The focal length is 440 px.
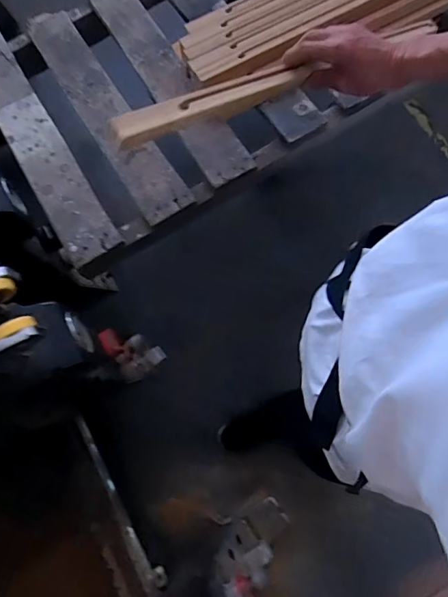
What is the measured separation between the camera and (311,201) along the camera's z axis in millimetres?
1513

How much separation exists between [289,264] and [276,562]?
92.7 centimetres

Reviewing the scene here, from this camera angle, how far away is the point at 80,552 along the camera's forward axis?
5.108 ft

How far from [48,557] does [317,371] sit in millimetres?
1410

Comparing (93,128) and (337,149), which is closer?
(93,128)

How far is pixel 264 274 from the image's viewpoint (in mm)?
1726

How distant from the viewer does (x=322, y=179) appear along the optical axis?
148.9 cm

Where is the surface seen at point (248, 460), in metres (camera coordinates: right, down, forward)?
(0.070, 0.463, 1.414)

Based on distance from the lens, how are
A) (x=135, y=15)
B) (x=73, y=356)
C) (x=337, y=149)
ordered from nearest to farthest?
(x=73, y=356) < (x=135, y=15) < (x=337, y=149)

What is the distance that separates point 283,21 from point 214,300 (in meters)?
1.15

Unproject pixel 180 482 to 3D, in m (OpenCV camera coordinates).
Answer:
(-0.131, 0.520, 1.394)

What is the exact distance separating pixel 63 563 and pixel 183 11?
1643 mm

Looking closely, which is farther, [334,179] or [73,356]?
[334,179]

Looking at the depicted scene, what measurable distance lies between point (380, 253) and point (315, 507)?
3.779 feet

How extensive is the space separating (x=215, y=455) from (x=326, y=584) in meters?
0.42

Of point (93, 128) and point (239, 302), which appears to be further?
point (239, 302)

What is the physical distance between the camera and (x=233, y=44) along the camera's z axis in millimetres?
722

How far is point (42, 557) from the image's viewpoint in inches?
60.03

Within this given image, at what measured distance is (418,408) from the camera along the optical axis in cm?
28.3

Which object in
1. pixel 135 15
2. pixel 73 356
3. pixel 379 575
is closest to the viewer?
pixel 73 356

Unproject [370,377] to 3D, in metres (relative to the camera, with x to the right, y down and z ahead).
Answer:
(0.118, 0.059, 0.379)

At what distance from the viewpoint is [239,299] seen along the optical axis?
5.818 ft

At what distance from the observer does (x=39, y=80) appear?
83.9 centimetres
